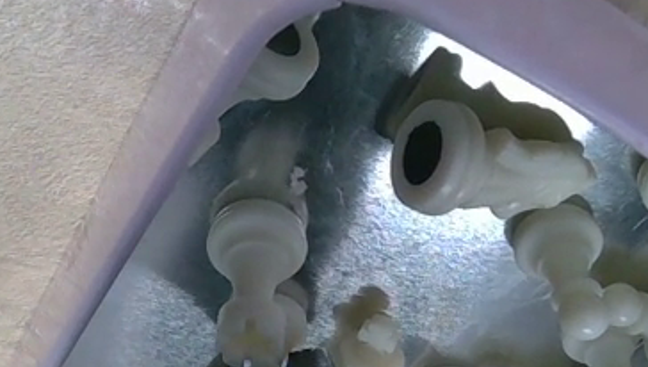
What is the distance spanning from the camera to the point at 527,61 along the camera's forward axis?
6.9 centimetres

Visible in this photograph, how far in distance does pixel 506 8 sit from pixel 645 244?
84 mm

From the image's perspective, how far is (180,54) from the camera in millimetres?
116

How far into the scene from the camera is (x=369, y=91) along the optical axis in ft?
0.408

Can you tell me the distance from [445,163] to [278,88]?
0.027m

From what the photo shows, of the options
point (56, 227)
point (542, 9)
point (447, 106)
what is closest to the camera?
point (542, 9)

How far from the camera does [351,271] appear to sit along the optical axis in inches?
5.82

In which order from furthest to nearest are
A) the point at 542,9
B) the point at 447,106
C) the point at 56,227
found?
the point at 56,227, the point at 447,106, the point at 542,9

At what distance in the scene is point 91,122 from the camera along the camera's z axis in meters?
0.129

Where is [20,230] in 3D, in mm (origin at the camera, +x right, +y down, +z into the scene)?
(-57, 9, 142)

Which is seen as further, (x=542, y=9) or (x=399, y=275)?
(x=399, y=275)

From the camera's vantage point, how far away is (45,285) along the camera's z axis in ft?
0.493

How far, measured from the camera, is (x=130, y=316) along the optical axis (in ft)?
0.502

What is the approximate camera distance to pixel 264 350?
125mm

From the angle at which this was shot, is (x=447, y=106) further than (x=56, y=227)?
No

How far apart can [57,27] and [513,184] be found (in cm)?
7.4

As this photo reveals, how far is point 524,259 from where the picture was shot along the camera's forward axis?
13.7 centimetres

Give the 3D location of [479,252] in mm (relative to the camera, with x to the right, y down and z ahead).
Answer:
(30, 13, 146)

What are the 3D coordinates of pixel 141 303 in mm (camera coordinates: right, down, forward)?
(-36, 24, 151)

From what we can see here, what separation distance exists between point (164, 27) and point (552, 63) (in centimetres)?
6.7

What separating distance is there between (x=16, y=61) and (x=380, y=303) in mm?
80

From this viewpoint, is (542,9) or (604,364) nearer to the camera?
(542,9)

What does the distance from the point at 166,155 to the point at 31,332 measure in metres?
0.099
